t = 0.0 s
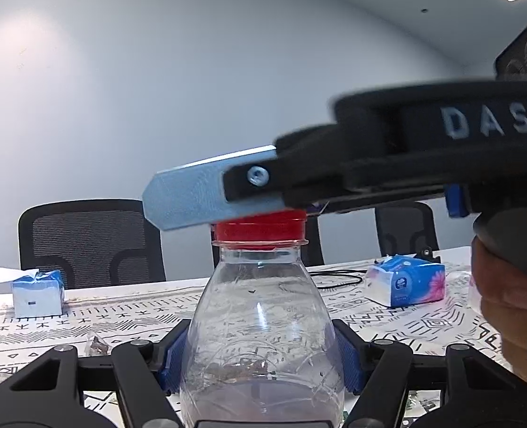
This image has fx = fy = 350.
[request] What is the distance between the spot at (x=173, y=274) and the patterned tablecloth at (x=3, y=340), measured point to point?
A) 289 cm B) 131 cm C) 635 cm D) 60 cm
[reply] B) 131 cm
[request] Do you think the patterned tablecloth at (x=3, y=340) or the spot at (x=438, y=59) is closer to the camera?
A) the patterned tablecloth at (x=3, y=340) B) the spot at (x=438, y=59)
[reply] A) the patterned tablecloth at (x=3, y=340)
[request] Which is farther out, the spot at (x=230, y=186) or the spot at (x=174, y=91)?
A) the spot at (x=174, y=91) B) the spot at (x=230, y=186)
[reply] A) the spot at (x=174, y=91)
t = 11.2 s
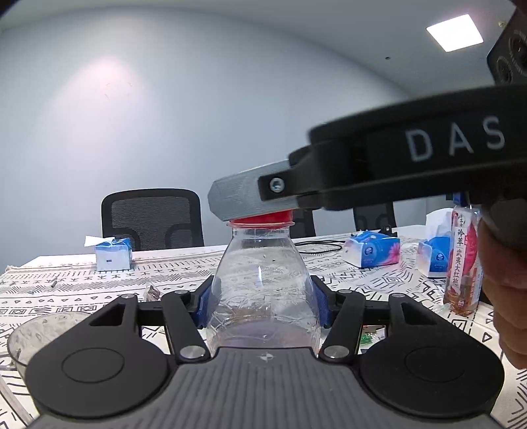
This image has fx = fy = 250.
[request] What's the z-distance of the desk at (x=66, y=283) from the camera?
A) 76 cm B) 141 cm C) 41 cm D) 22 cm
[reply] C) 41 cm
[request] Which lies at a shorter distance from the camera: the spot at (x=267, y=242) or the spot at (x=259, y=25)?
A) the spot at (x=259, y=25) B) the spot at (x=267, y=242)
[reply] B) the spot at (x=267, y=242)
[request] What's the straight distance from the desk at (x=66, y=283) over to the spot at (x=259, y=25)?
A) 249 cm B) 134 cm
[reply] A) 249 cm
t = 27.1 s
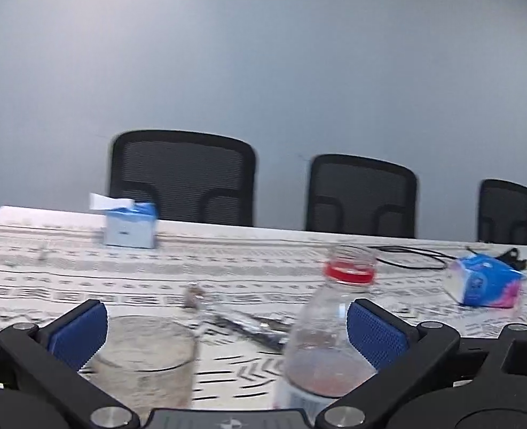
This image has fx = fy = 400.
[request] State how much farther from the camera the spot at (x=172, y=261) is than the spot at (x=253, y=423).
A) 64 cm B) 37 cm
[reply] A) 64 cm
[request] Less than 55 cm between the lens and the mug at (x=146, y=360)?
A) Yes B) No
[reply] A) Yes
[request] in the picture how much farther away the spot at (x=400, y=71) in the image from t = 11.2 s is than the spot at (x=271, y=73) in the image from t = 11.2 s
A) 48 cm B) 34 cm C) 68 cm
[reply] A) 48 cm
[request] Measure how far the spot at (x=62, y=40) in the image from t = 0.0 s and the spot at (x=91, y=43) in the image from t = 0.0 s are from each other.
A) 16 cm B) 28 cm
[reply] A) 16 cm
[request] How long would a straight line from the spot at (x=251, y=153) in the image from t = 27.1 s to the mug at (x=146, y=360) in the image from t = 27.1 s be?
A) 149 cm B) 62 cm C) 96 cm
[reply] C) 96 cm
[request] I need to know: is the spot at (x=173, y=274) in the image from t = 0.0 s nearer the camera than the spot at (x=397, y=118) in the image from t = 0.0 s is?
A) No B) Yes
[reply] A) No
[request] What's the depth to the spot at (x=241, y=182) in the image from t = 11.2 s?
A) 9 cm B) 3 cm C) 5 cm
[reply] A) 9 cm
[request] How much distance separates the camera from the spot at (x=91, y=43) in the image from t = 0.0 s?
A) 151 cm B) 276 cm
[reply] A) 151 cm
